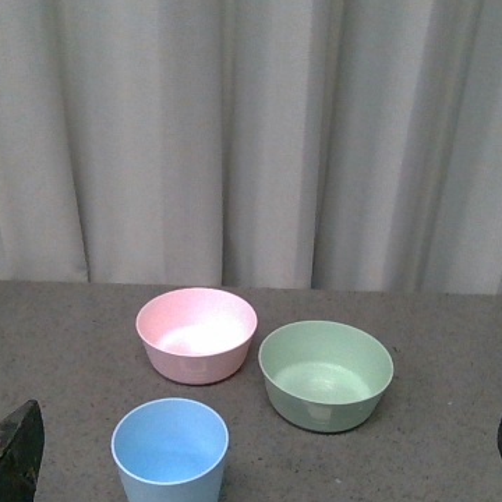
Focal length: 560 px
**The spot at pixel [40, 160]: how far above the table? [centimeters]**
17

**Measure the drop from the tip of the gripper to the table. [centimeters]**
28

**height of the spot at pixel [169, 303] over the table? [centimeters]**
4

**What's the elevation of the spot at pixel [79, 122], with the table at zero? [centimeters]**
20

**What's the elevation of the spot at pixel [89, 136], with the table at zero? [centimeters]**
19

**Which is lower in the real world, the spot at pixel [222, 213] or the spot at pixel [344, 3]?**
spot at pixel [222, 213]

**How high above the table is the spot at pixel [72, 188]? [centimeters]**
13

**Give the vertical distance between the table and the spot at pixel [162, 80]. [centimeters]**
25

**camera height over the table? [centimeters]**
35

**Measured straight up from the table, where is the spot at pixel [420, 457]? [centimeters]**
0

